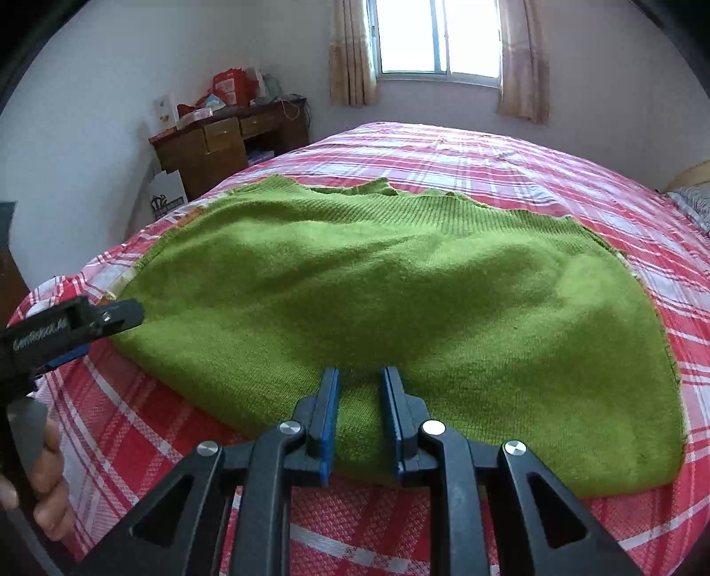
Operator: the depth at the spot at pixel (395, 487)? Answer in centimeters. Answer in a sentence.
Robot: The depth of the spot at pixel (395, 487) is 8.8 centimeters.
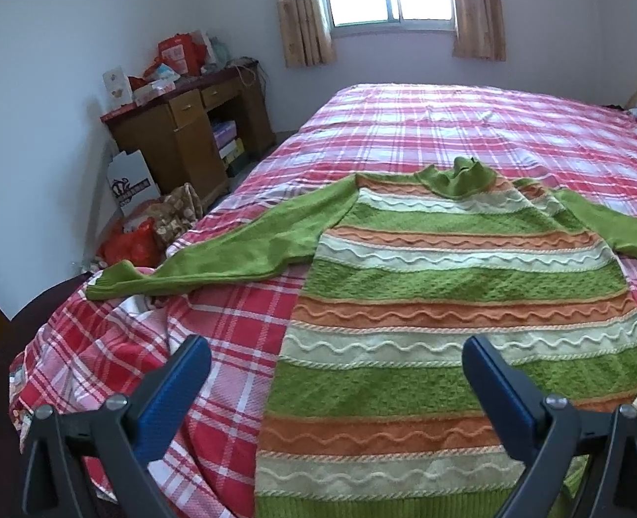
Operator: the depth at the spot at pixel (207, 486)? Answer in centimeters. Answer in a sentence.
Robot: The depth of the spot at pixel (207, 486) is 20.1 centimeters.
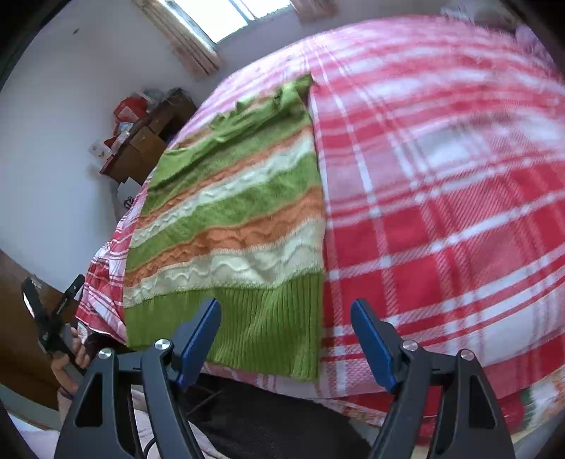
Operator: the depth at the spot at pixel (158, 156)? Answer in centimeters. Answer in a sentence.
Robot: The depth of the spot at pixel (158, 156) is 159.7 centimeters.
